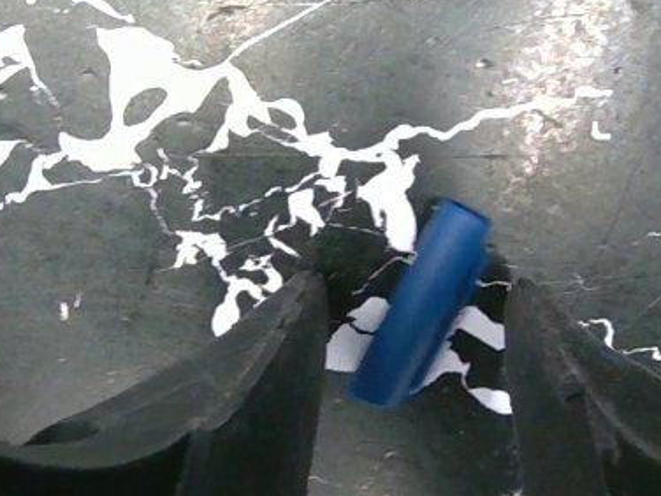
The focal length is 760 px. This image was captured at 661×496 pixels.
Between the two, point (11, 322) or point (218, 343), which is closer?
point (218, 343)

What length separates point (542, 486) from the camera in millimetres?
94

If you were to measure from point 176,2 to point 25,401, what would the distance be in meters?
0.08

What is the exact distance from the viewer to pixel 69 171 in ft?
0.48

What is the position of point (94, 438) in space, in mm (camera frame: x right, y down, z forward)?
(-21, 17, 74)

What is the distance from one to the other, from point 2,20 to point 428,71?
0.08 metres

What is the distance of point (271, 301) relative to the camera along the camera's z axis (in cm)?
12.5

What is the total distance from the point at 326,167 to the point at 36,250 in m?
0.06

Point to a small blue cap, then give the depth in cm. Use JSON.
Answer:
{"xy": [431, 278], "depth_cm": 14.5}

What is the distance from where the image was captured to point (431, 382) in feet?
0.52

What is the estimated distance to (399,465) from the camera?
0.16 metres

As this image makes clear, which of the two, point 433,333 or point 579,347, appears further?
point 433,333

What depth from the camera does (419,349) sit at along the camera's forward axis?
0.15 m

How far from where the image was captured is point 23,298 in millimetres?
154

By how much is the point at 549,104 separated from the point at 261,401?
0.09 meters

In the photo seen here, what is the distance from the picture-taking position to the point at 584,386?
8.6 centimetres

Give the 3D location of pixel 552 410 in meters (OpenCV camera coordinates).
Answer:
(0.025, 0.018, 0.085)
